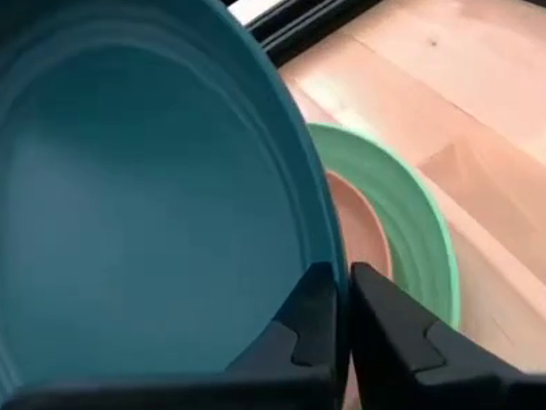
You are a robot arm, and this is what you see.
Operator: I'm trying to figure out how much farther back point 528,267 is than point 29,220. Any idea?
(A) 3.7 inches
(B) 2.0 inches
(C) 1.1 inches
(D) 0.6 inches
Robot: C
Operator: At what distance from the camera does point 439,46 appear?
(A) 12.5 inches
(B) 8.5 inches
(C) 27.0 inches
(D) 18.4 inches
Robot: A
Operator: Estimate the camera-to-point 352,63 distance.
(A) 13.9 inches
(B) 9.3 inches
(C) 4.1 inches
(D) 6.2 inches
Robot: A
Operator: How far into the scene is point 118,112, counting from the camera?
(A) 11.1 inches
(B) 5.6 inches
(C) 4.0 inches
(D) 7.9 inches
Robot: B
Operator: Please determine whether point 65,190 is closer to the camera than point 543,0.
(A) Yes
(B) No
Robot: A
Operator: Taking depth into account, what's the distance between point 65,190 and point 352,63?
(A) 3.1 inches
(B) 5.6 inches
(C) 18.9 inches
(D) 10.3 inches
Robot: D
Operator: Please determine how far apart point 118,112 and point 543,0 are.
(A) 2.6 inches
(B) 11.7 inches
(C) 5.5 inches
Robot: B
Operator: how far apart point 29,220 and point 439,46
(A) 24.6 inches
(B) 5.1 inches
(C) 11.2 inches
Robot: C
